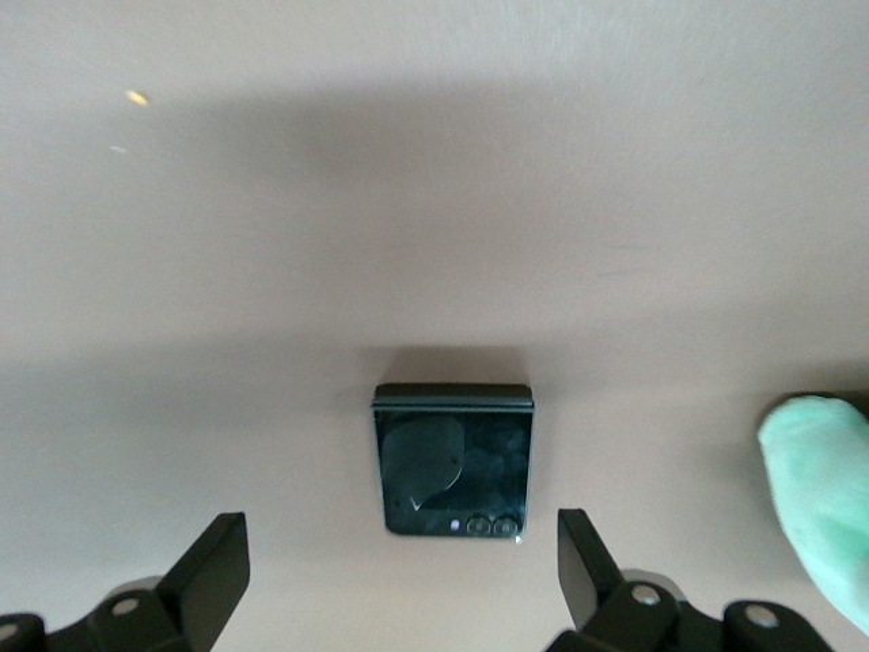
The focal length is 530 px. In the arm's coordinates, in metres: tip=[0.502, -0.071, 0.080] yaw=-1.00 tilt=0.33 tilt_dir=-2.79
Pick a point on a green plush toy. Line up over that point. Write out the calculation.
Green plush toy: at (812, 435)
Spot straight below the gripper: (424, 389)
Error right in the image ≈ 0.162 m
Error up in the image ≈ -0.012 m
Image right, in the arm's axes = (cos(yaw), sin(yaw)) = (cos(-1.00), sin(-1.00)) = (0.540, -0.841)
Image up, in the arm's axes = (-sin(yaw), cos(yaw)) = (0.841, 0.540)
Move = error right × image right + error up × image up = 0.162 × (0.540, -0.841) + (-0.012) × (0.841, 0.540) = (0.077, -0.143) m
New position = tip + move = (0.502, -0.071) + (0.077, -0.143) = (0.579, -0.214) m
Length of the move = √(0.077² + (-0.143)²) = 0.162 m
Lined up to begin with (within 0.02 m)? 0.162 ≥ 0.02, so no
